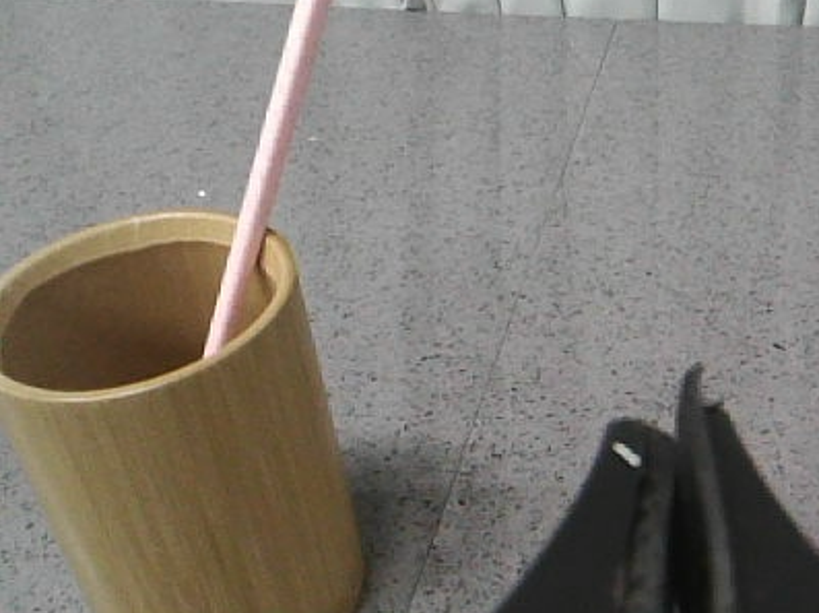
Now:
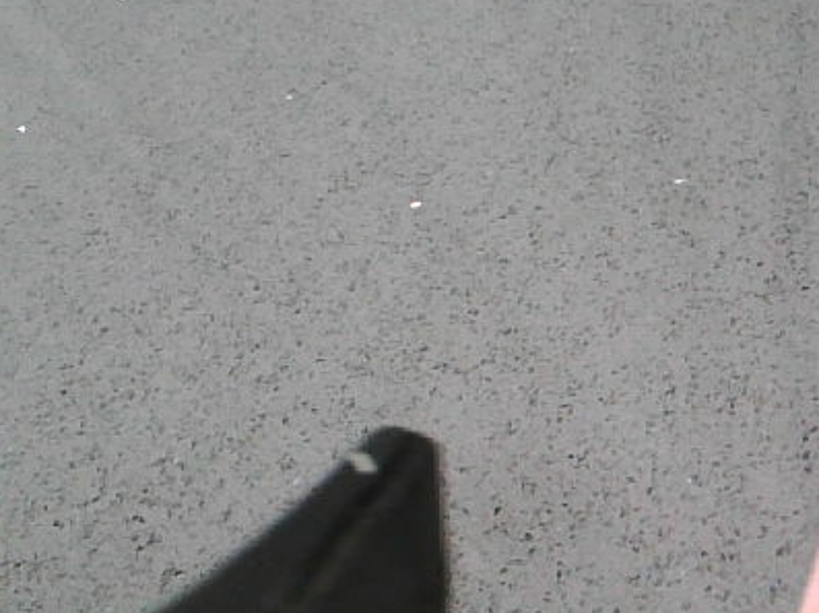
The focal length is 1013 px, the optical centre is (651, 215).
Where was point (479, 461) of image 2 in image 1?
hidden
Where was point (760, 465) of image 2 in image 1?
[336, 278]
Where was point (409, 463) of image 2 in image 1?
on the gripper
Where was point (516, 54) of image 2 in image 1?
[192, 59]
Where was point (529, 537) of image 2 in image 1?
hidden
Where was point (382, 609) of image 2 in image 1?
on the gripper
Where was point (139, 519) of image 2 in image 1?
out of view
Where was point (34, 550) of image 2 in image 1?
out of view
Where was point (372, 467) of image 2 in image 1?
on the gripper
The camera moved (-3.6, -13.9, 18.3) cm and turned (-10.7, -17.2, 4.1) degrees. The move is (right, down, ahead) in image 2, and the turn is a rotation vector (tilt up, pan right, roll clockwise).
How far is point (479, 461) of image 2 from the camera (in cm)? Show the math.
In image 1: hidden, so can't triangulate
Estimated depth ≈ 35.6 cm
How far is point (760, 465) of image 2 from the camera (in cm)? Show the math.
In image 1: (336, 278)
Lens distortion: small
Without the rotation = (336, 278) rotated by (10.7, 17.2, -4.1) degrees = (648, 99)
Shift in y = 99 - 465 = -366 px
Pixels from centre = 99 - 215 = -116 px
Depth = (focal length * move down - pixels from centre * move ahead) / shift = (1013 * (-13.9) - (-116) * 18.3) / (-366) = (-14080.7 - (-2122.8)) / (-366) = -11957.9 / (-366) = 32.7 cm
